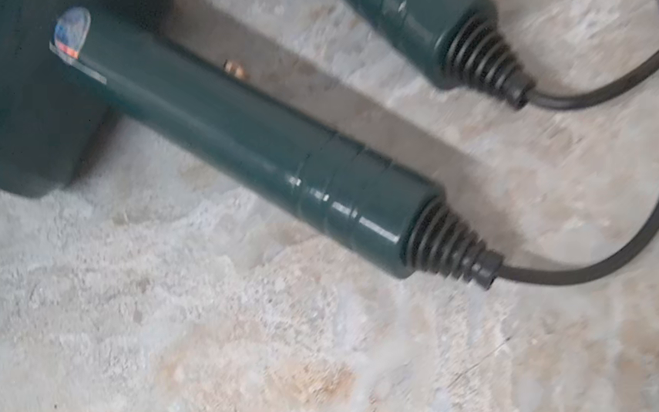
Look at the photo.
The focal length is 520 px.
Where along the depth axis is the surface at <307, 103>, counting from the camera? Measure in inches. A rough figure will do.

9

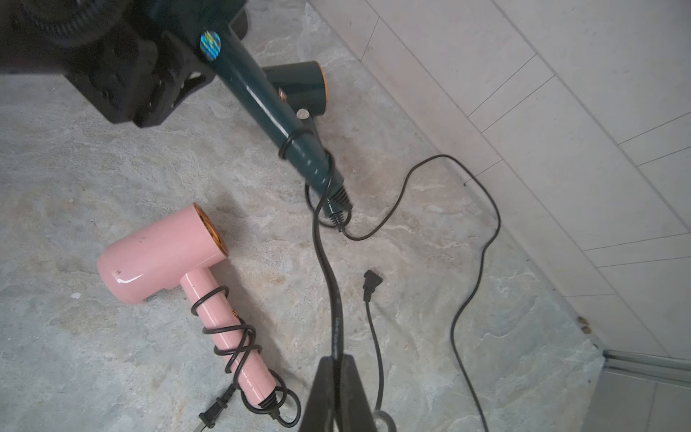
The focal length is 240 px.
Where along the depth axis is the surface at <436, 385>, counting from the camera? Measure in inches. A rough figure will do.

15

